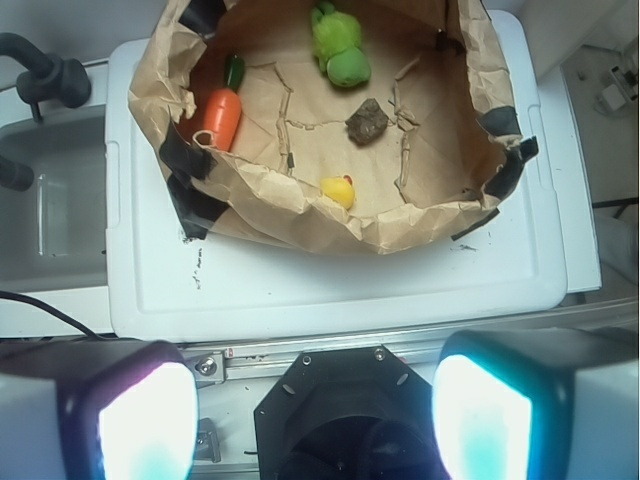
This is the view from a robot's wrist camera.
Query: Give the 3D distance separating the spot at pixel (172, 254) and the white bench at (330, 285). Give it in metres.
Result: 0.145
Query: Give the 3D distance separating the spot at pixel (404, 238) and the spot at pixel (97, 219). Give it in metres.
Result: 0.288
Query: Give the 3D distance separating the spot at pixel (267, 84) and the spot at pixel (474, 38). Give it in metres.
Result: 0.181
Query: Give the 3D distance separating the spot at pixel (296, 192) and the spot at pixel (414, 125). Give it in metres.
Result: 0.170
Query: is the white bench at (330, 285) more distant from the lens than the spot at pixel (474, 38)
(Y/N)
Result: Y
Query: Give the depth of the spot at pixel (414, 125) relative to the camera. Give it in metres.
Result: 0.298
